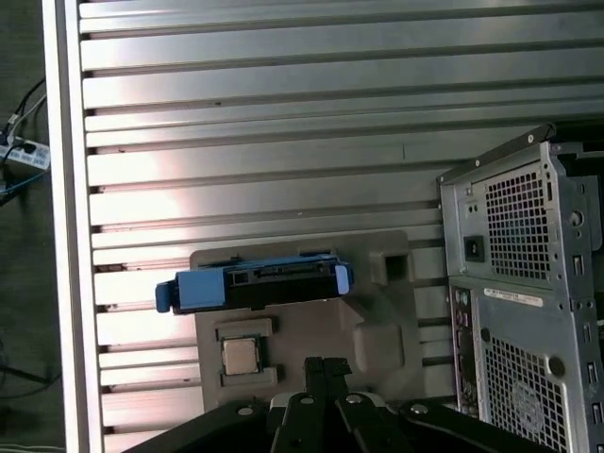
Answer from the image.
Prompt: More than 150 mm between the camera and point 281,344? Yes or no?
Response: yes

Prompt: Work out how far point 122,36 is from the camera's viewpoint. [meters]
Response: 0.39 m

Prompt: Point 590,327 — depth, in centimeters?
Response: 21 cm

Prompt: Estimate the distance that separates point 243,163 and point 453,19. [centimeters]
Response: 27 cm

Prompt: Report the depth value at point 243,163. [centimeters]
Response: 38 cm

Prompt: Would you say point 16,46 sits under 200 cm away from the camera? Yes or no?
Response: yes

